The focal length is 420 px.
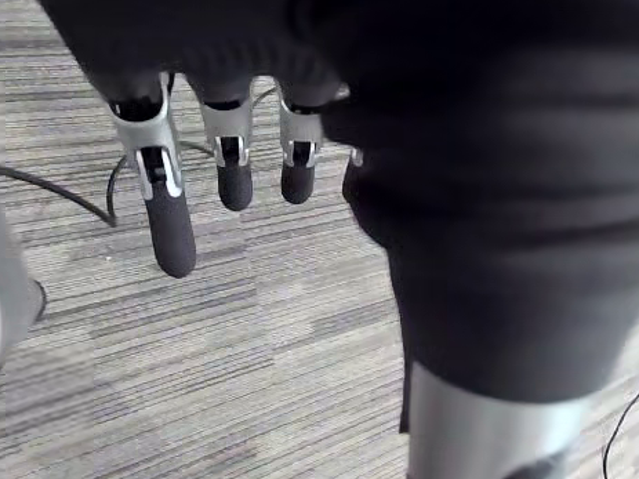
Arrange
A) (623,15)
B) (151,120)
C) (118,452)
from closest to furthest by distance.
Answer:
(623,15)
(151,120)
(118,452)

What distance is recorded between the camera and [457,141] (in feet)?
0.184

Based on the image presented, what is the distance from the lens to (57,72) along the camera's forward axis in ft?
1.941

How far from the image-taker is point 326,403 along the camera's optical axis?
28.11 inches

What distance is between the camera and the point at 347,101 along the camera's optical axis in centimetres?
6.8

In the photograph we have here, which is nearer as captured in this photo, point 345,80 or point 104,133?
point 345,80

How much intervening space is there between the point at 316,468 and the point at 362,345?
8.60 inches

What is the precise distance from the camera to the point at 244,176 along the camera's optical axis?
0.610ft

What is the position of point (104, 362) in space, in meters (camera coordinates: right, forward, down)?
(-0.312, 0.572, 0.178)

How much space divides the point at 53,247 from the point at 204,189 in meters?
0.236

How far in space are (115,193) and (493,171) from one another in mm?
645

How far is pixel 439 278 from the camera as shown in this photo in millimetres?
65

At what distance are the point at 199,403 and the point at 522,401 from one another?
0.642m

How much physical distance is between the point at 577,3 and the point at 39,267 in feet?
2.157

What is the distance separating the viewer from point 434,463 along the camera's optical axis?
77 mm

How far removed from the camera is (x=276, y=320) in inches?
27.25

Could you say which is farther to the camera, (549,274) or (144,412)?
(144,412)

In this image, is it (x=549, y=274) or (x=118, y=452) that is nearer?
(x=549, y=274)

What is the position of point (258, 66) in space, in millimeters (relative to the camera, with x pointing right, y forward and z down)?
(-13, 91, -37)

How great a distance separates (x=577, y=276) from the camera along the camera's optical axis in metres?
0.059

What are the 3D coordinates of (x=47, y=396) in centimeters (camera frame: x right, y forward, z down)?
(-37.3, 53.5, 21.6)

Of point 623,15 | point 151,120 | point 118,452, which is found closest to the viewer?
point 623,15

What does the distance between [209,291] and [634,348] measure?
95.8cm
